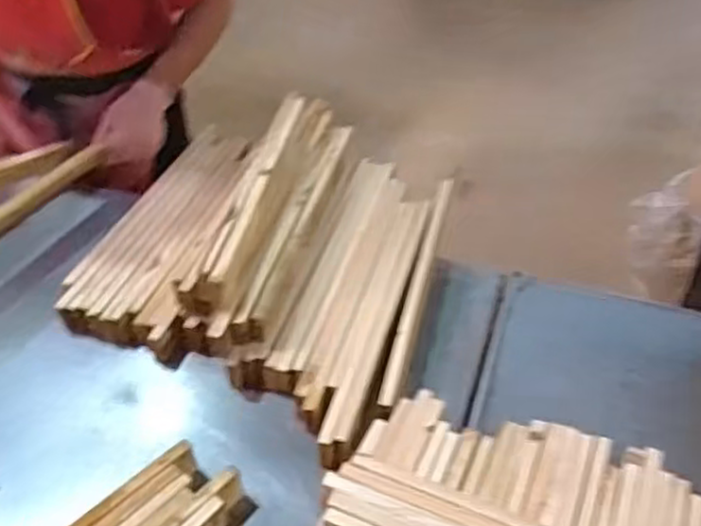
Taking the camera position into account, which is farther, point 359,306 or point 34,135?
point 34,135

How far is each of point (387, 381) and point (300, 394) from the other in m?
0.11

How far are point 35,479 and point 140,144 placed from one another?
635 mm

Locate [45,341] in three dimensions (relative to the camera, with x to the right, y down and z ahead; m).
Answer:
(-0.437, 0.113, 1.052)

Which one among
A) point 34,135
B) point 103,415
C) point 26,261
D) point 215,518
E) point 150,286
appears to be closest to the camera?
point 215,518

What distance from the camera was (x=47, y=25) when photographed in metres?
1.17

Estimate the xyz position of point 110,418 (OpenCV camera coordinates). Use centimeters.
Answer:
(-31.1, 20.1, 94.9)

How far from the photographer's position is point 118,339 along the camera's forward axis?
1034 mm

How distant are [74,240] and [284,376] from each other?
494 millimetres

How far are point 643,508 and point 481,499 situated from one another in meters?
0.18

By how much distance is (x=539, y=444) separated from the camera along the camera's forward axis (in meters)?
0.85

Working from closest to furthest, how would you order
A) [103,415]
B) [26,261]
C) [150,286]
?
[103,415], [150,286], [26,261]

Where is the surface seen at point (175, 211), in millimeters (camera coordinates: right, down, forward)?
(-282, -83, 1181)

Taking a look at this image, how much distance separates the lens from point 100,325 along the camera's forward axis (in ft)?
3.36

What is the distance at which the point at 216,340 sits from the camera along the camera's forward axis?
96.1cm

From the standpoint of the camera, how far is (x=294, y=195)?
114.3 cm

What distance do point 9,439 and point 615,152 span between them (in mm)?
2208

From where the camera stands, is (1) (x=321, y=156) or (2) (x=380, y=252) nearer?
(2) (x=380, y=252)

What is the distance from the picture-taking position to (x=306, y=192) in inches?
45.31

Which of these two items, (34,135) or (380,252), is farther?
(34,135)

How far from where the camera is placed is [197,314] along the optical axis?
1.01 metres

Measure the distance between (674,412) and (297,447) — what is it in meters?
0.49

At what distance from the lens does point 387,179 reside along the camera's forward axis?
125.5 cm
